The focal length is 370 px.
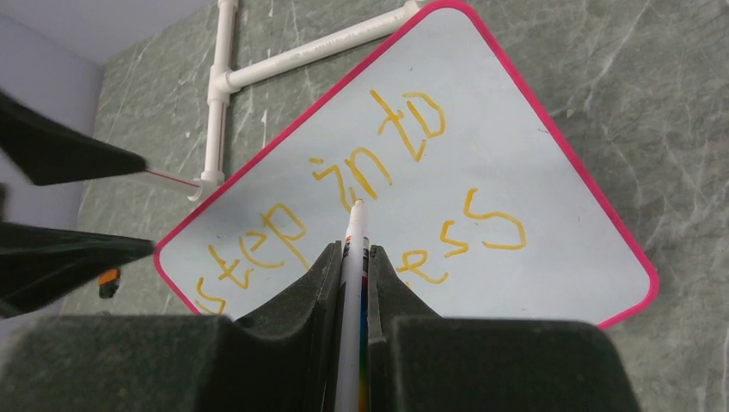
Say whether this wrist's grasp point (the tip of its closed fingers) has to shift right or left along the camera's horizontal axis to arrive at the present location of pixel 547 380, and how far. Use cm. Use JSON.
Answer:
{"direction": "right", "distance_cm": 2.0}

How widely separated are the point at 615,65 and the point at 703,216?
0.526ft

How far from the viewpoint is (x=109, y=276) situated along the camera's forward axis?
2.138 feet

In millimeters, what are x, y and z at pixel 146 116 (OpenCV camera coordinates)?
(-442, -173, 728)

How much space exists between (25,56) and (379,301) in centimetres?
103.5

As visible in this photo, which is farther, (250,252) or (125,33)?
(125,33)

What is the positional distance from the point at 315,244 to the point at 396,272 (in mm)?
72

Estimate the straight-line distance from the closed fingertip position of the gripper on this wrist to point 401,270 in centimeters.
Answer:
16.7

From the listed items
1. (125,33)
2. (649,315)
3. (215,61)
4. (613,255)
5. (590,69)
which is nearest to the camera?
(613,255)

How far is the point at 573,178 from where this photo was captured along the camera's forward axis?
26.7 centimetres

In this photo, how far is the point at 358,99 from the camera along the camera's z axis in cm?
27.7

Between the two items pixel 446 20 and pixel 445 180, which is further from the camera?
pixel 445 180

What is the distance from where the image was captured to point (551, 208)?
27.5cm

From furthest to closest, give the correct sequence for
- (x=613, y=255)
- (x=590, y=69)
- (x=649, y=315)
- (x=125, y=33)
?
(x=125, y=33) → (x=590, y=69) → (x=649, y=315) → (x=613, y=255)

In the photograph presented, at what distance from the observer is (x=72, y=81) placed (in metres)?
0.83

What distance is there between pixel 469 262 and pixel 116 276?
638 mm

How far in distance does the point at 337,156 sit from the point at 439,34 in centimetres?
11.4

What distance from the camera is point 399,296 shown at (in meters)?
0.09

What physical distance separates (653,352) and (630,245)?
3.96 inches

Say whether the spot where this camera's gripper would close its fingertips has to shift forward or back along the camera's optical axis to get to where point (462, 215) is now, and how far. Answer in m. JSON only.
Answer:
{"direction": "forward", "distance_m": 0.139}

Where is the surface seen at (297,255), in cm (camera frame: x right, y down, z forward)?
(-6.4, 4.4, 32.1)

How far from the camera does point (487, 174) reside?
27.7 centimetres

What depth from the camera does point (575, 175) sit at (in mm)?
266

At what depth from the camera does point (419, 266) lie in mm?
305

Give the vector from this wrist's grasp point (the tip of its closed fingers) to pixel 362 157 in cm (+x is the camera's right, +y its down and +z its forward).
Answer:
(-0.1, -5.5, 14.0)

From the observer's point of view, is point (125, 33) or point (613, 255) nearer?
point (613, 255)

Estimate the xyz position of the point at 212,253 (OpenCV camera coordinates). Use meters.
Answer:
(-0.143, 0.045, 0.335)
